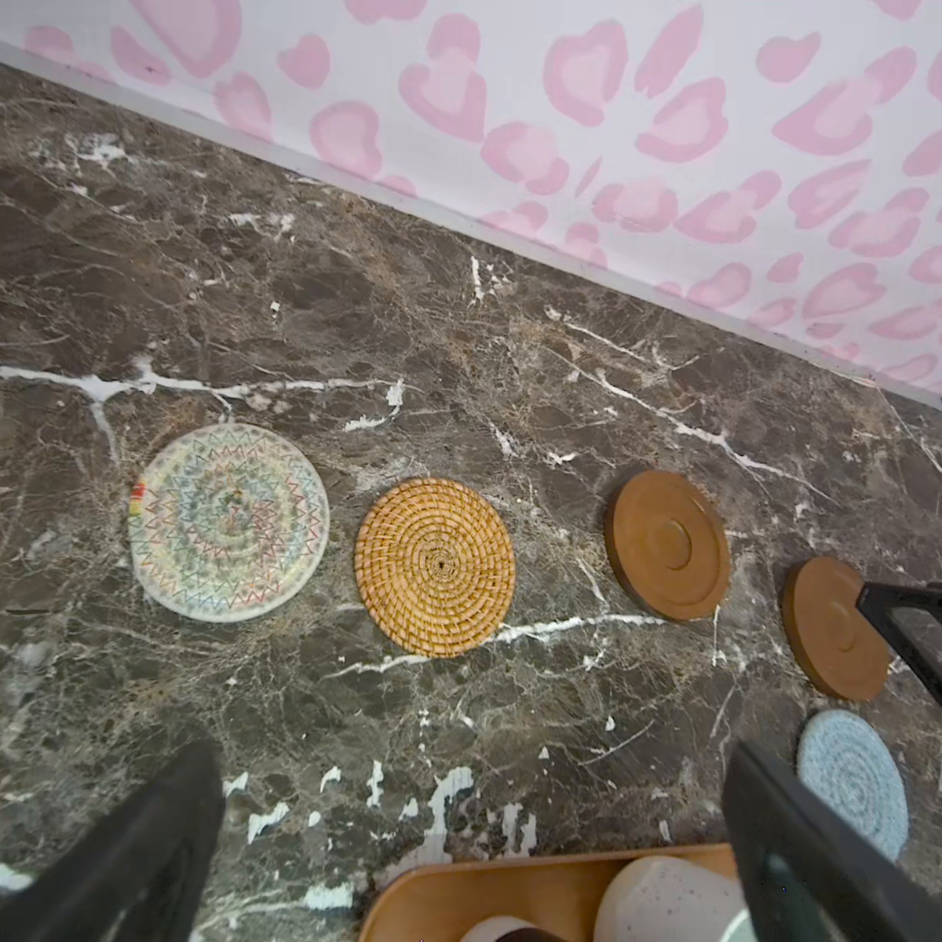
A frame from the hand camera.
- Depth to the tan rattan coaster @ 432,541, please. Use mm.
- approximately 339 millimetres
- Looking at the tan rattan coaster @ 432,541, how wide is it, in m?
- approximately 0.103 metres
